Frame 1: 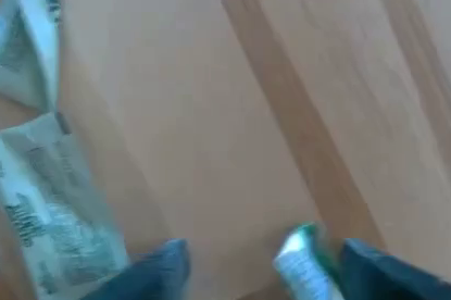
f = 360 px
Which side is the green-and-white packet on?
left
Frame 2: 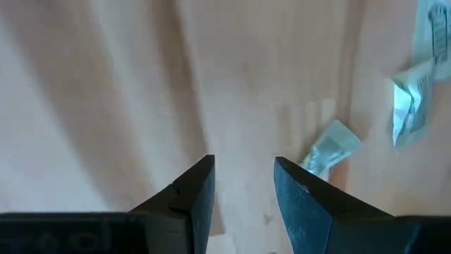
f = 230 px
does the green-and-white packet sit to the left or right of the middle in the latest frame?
right
